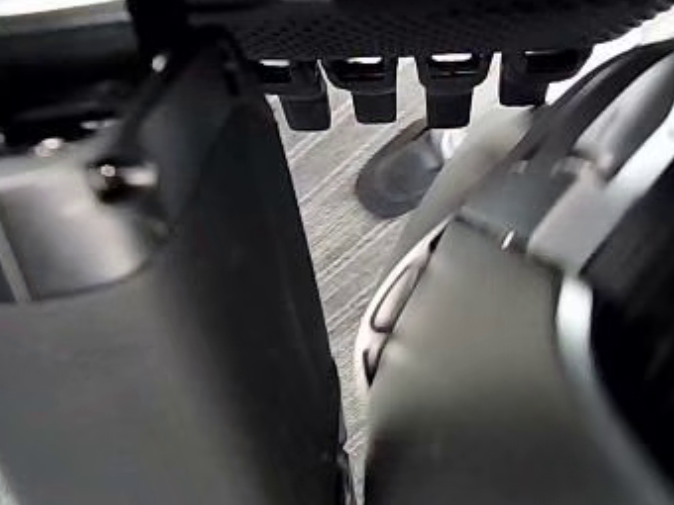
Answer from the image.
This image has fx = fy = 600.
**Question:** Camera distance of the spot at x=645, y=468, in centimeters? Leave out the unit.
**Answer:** 5.4

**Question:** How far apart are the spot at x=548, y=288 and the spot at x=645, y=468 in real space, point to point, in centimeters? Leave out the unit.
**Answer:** 2.6

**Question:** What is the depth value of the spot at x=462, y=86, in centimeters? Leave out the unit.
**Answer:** 12.7

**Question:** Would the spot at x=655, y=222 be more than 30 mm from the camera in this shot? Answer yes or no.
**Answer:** yes

